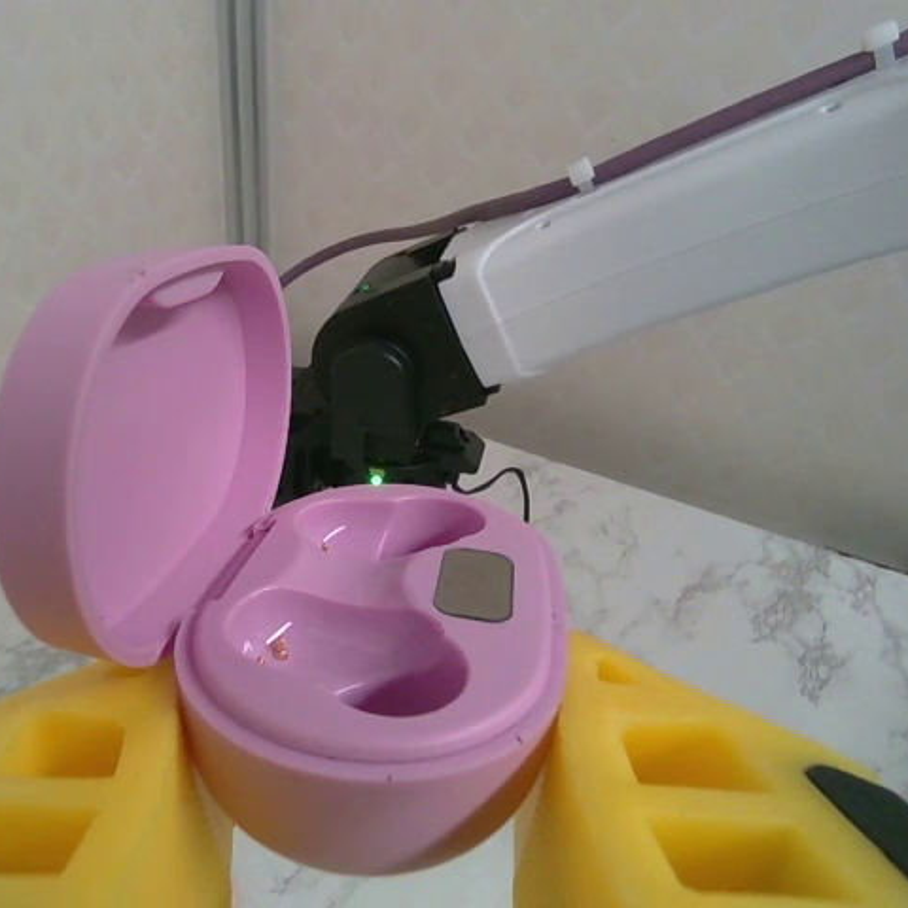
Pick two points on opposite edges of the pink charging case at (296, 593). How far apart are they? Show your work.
True span ≈ 5.9 cm
Edges: (29, 324), (511, 810)
Apparent span = √((511 - 29)² + (810 - 324)²) = 684 px
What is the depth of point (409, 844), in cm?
6.3
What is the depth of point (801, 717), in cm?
47.4
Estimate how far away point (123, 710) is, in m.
0.07
